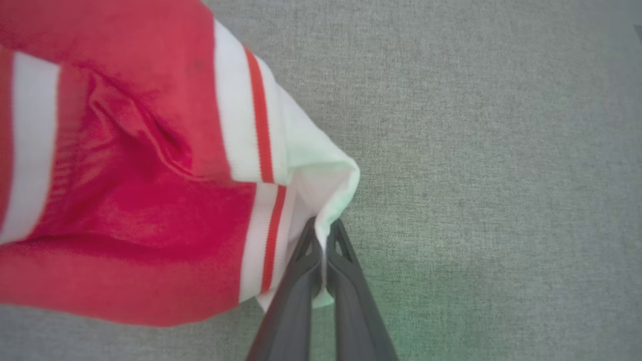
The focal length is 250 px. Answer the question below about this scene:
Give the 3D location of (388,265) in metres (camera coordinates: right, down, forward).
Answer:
(0.031, 0.040, 0.115)

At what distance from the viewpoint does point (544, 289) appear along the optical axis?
4.59 inches

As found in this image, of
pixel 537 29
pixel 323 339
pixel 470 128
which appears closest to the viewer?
pixel 323 339

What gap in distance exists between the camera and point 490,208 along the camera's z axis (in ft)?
0.40

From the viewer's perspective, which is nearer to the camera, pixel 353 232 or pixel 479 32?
pixel 353 232

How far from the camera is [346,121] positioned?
0.13 meters

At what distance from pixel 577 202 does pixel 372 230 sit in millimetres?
112

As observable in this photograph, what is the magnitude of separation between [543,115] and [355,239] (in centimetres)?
13.1

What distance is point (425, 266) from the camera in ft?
0.38

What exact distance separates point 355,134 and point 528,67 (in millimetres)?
122

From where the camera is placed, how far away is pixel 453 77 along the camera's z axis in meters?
0.14

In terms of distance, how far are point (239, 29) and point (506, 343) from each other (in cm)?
20.6

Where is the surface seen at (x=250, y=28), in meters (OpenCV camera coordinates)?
(-0.039, -0.084, 0.138)

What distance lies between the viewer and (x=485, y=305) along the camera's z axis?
113mm

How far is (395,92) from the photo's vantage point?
134 mm

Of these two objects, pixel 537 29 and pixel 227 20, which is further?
pixel 537 29

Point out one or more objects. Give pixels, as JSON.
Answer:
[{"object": "garment", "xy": [125, 190]}]

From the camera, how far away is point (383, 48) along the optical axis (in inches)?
5.56
